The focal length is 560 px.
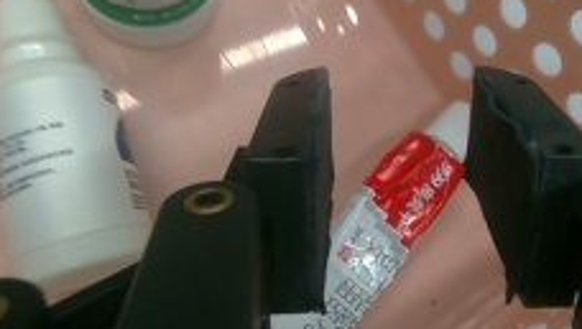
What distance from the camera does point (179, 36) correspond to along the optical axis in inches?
6.71

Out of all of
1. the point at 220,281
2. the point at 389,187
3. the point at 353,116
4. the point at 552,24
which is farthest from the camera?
the point at 353,116

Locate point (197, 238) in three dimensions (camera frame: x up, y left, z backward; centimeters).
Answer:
(-0.9, 1.1, -7.3)

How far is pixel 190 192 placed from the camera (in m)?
0.082

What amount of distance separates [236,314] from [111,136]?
9.2 centimetres

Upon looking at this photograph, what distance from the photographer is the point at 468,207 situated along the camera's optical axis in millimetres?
172

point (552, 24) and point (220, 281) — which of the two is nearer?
point (220, 281)

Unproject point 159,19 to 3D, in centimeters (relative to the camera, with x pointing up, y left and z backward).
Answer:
(4.1, 3.6, -16.1)

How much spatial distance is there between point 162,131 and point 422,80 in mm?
83

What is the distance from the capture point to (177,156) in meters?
0.167

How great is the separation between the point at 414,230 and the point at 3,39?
0.377 ft

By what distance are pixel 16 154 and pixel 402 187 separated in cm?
9.4

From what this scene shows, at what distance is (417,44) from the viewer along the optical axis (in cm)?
17.6

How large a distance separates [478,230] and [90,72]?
120mm

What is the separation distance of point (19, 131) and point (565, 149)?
115 millimetres

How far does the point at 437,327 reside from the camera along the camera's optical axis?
0.532 feet

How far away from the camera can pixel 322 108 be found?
100 mm

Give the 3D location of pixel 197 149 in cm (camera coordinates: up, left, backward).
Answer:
(0.5, 2.7, -16.9)

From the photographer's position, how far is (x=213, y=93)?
0.173m

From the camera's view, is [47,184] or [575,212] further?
[47,184]

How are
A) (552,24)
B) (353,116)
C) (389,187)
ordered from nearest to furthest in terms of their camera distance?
(552,24), (389,187), (353,116)

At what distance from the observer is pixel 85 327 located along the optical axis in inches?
2.88

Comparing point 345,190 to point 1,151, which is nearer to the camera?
point 1,151
